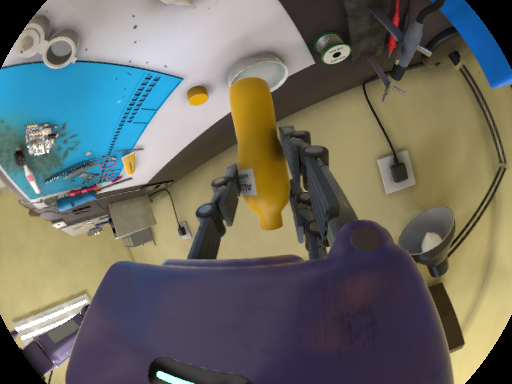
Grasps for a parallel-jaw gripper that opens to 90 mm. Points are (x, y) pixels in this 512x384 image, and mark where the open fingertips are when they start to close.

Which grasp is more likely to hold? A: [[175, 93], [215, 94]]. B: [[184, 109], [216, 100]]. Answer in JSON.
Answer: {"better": "A", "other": "misses"}

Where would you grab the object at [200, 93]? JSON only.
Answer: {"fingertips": [[179, 99], [214, 87]]}

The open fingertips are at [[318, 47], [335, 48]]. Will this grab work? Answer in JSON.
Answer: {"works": false, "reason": "too_narrow"}

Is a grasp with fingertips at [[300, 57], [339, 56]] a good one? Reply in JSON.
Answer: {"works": false, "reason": "slips"}

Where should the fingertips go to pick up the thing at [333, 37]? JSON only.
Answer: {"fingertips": [[309, 54], [349, 39]]}

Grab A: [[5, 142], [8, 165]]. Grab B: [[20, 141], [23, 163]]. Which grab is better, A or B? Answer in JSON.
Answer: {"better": "B", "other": "misses"}

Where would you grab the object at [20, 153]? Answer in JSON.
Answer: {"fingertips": [[9, 154], [32, 152]]}

